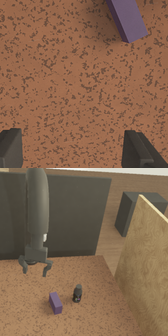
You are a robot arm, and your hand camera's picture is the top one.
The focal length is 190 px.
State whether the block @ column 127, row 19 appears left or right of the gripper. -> right
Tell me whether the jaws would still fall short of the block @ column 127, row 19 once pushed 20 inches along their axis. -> nope
